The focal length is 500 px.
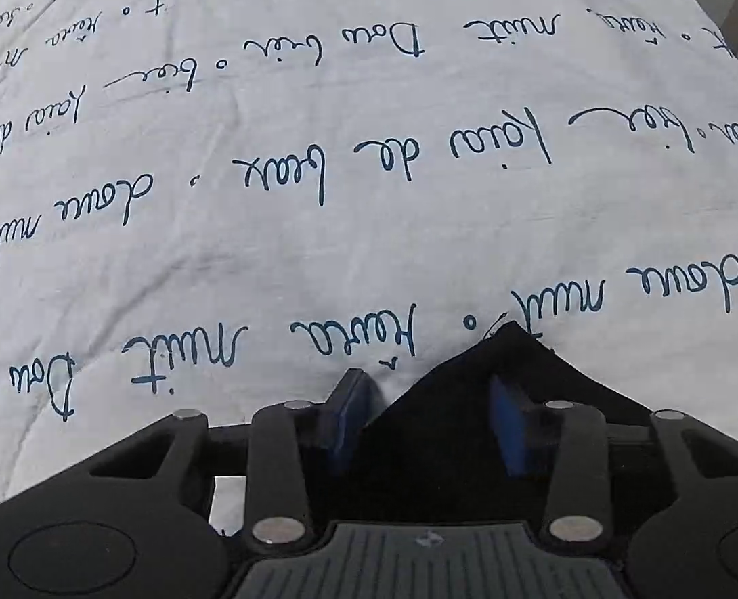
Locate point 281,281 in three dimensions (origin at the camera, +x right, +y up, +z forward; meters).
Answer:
(-0.030, 0.006, 0.171)

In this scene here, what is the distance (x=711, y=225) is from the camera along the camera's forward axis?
0.164 m

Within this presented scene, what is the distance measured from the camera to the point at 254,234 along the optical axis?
0.177 meters

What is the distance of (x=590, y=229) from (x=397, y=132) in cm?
8.2

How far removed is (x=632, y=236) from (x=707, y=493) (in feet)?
0.425

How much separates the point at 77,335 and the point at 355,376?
0.114m

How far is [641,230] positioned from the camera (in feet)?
0.546

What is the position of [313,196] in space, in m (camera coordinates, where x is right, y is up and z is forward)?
(-0.020, 0.037, 0.181)

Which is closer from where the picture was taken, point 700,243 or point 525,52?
point 700,243

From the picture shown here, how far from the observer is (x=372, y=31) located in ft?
0.688

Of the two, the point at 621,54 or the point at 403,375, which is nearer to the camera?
the point at 403,375

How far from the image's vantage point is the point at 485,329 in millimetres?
159

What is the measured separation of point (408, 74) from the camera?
0.198 metres

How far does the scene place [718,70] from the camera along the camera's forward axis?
18.9 centimetres

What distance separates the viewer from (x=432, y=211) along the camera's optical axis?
175mm

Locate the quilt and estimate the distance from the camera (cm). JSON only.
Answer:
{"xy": [367, 114], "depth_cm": 19.2}

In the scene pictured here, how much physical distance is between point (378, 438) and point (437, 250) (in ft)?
0.232

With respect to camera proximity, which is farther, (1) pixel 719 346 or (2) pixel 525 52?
(2) pixel 525 52
